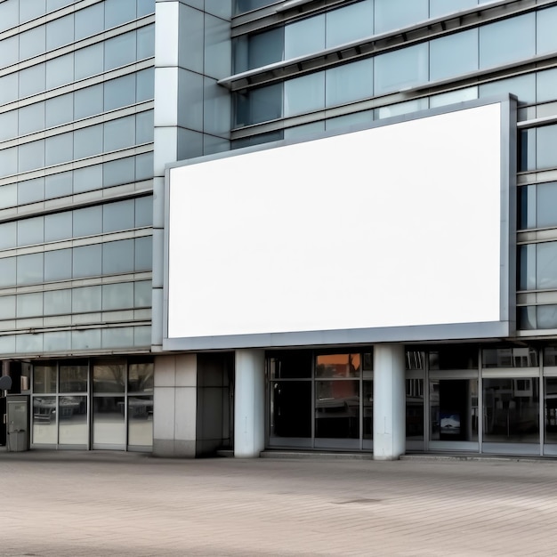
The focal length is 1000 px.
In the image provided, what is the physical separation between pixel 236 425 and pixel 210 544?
57.4 ft

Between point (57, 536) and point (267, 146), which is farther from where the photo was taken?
point (267, 146)

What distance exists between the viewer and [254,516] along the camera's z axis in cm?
1461

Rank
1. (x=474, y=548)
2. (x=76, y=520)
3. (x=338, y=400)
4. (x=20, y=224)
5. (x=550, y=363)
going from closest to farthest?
(x=474, y=548) < (x=76, y=520) < (x=550, y=363) < (x=338, y=400) < (x=20, y=224)

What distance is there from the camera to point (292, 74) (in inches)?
1181

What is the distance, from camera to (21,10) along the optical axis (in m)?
36.9

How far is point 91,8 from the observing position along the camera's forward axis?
34.2m

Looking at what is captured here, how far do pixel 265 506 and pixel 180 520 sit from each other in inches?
79.1

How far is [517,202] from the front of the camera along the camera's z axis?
24094mm

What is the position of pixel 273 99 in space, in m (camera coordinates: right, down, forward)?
(-0.15, -5.51, 30.69)

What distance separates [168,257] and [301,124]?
5.67 meters

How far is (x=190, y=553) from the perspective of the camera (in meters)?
11.0

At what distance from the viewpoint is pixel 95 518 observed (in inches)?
569

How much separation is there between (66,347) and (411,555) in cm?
2488

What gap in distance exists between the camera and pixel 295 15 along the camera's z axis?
29938mm

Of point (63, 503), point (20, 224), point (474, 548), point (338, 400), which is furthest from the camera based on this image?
point (20, 224)

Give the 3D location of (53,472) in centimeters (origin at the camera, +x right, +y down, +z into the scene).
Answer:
(-544, 470, 2414)

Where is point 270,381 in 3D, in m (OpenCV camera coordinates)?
(-0.24, 3.29, 31.91)

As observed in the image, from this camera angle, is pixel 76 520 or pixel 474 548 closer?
pixel 474 548

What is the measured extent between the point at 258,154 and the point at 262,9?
5.25 metres

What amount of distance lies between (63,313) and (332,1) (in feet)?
45.8

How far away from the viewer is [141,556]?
10703 mm

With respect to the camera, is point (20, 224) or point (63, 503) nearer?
point (63, 503)
